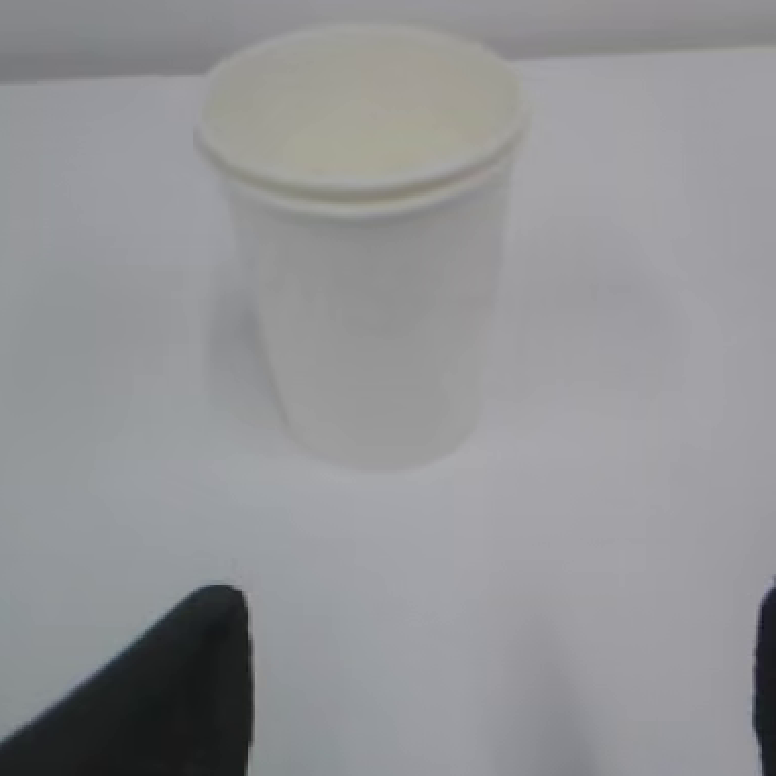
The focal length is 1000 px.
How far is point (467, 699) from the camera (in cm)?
20.9
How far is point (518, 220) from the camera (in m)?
0.35
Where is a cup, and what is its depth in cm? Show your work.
Pixel: (361, 143)
Endpoints: (309, 446), (378, 28)
Size in pixels = sqrt((378 - 309)^2 + (446 - 28)^2) = 424 px
Physical size ≈ 10.5 cm
Depth = focal length * physical size / size in pixels = 1000 * 10.5 / 424 = 24.8 cm
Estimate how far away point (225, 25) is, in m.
0.45
